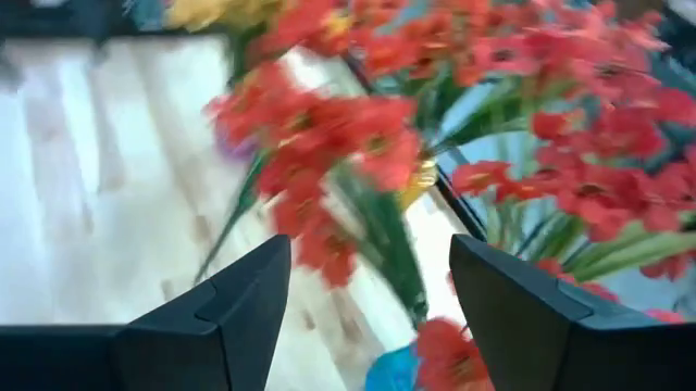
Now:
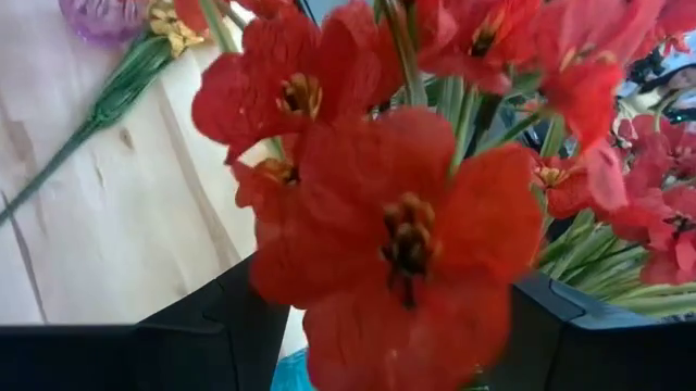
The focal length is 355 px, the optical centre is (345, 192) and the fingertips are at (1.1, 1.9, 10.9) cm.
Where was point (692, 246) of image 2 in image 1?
[598, 203]
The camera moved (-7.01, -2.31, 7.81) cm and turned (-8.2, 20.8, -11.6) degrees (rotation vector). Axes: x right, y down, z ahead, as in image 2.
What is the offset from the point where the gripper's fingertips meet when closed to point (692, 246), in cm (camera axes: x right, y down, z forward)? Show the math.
In image 1: (598, 203)
Lens distortion: small
Corrected for the turn = (598, 203) rotated by (8.2, -20.8, 11.6) degrees = (437, 185)
Shift in x = 437 - 692 = -255 px
Pixels from centre = 437 - 345 = 92 px
Depth = (focal length * move right - pixels from centre * move ahead) / shift = (355 * (-7.01) - 92 * 7.81) / (-255) = (-2488.55 - 718.52) / (-255) = -3207.07 / (-255) = 12.6 cm
Right of the camera ≈ 12.5 cm
Down from the camera ≈ 1.9 cm
From the fingertips = (right, down, depth) - fingertips = (12.5, 1.9, 12.6) - (1.1, 1.9, 10.9) = (11.4, 0.0, 1.7) cm
Between the fingers? no
